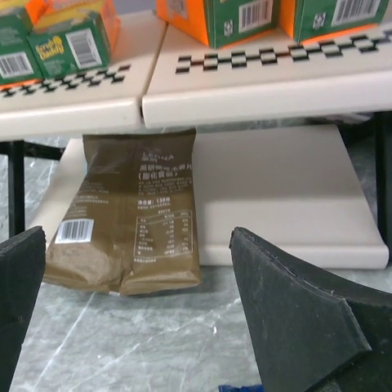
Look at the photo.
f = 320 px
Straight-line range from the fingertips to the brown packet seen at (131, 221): 26.5 centimeters.
